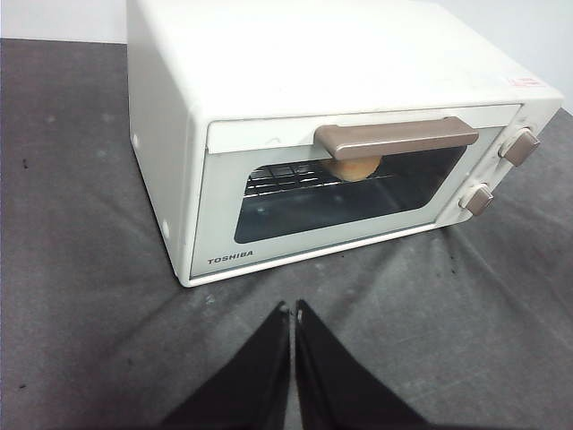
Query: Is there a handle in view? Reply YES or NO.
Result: YES.
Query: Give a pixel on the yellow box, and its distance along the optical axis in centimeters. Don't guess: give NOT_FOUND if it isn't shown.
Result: NOT_FOUND
